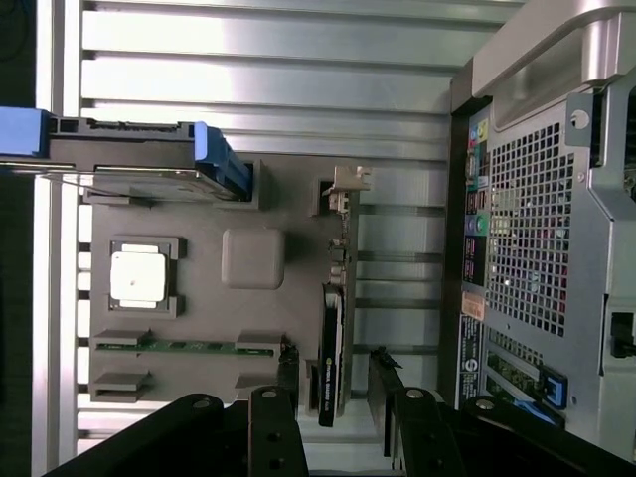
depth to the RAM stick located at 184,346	12.2in.
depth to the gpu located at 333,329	9.9in.
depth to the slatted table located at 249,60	12.8in.
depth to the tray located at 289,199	12.8in.
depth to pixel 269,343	11.9in.
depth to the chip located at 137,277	12.0in.
